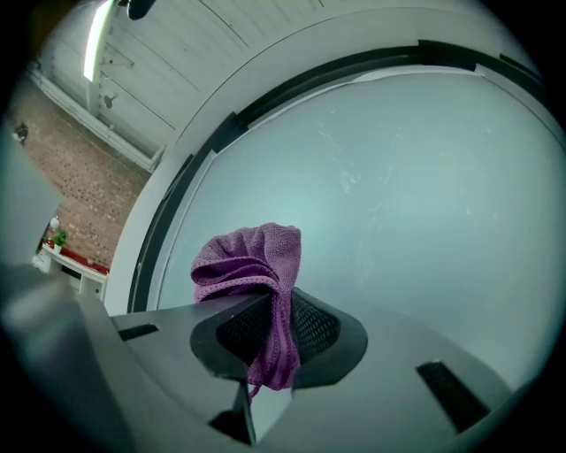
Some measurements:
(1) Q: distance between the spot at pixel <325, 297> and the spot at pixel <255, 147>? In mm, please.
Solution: 533
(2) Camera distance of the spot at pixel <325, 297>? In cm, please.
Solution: 14.1
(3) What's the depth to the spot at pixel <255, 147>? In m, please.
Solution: 0.470
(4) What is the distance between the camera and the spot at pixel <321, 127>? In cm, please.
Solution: 29.5
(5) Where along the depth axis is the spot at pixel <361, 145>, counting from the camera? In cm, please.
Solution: 20.4
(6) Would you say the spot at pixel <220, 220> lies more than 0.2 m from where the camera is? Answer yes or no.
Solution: Yes.
